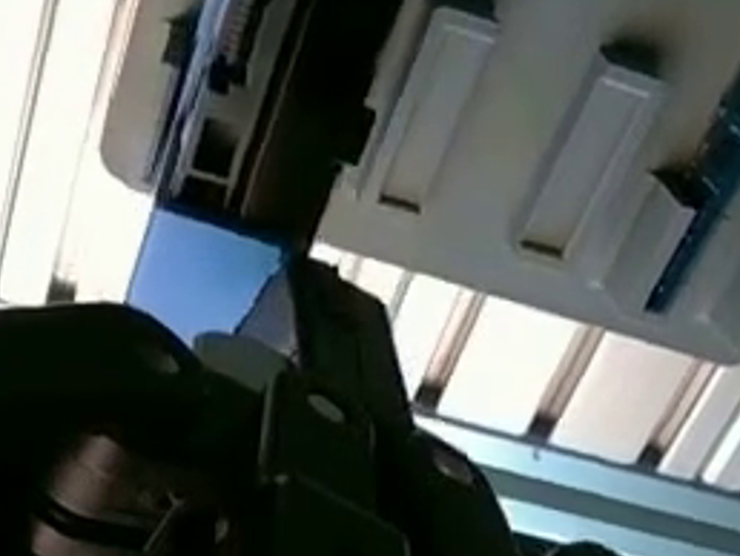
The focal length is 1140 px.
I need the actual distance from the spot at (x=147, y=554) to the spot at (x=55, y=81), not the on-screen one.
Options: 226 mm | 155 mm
226 mm
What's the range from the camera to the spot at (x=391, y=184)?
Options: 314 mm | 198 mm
314 mm
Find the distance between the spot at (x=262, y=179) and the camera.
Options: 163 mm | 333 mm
163 mm
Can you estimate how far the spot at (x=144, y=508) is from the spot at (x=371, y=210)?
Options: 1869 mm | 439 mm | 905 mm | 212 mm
212 mm
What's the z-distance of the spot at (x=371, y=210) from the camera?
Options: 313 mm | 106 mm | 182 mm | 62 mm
313 mm
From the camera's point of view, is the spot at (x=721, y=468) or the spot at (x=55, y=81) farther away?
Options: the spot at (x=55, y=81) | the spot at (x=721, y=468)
the spot at (x=721, y=468)
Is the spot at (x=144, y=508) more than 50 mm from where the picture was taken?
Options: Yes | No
Yes
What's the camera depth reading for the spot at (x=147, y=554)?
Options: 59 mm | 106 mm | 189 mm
106 mm
